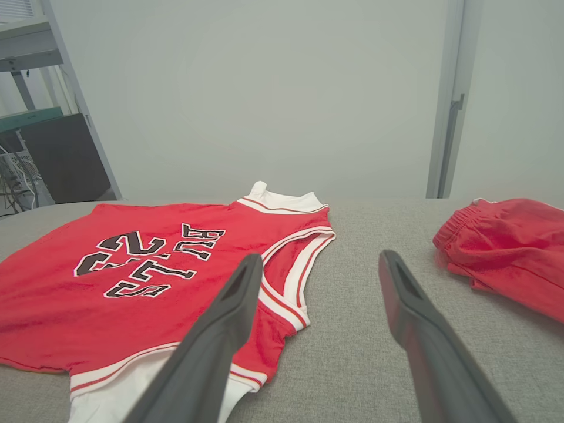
distance from camera to pixel <478, 192> - 26.8 in
closer one (pixel <541, 284>, pixel <23, 230>) - pixel <541, 284>
pixel <477, 68> camera range - 22.6 in
viewer distance to pixel <0, 80> - 55.6 in
lens-to-pixel <49, 314> distance - 11.5 in
distance pixel <73, 174> to pixel <49, 314> - 45.1 in
camera depth of pixel <73, 174> - 48.5 in
estimated 3D distance, pixel <541, 284> to pixel <478, 192> - 21.7 in
